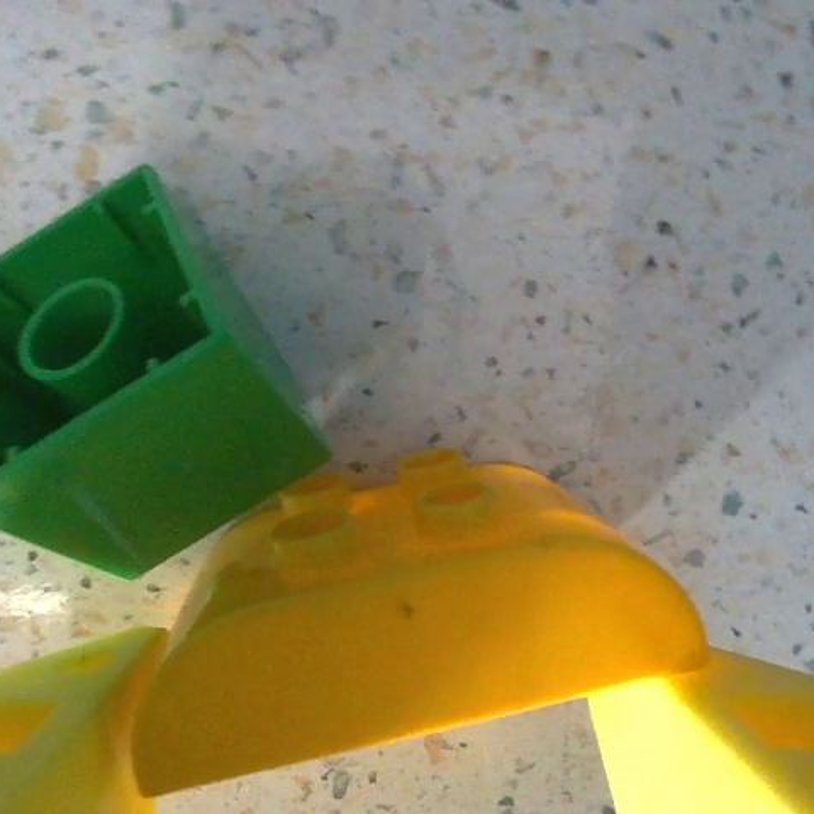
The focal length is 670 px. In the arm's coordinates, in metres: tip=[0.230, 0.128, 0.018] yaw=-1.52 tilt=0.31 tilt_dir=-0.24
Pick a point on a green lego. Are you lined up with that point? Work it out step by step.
Green lego: at (122, 414)
Going straight down, the gripper lands at: (382, 660)
Error right in the image ≈ -0.027 m
Error up in the image ≈ 0.039 m
Image right, in the arm's axes = (cos(yaw), sin(yaw)) = (cos(-1.52), sin(-1.52)) = (0.051, -0.999)
Image up, in the arm's axes = (-sin(yaw), cos(yaw)) = (0.999, 0.051)
Move = error right × image right + error up × image up = -0.027 × (0.051, -0.999) + 0.039 × (0.999, 0.051) = (0.038, 0.029) m
Target = tip + move = (0.230, 0.128) + (0.038, 0.029) = (0.268, 0.157) m
Length of the move = √(0.038² + 0.029²) = 0.048 m
Lined up (within 0.02 m)? 0.048 ≥ 0.02, so no
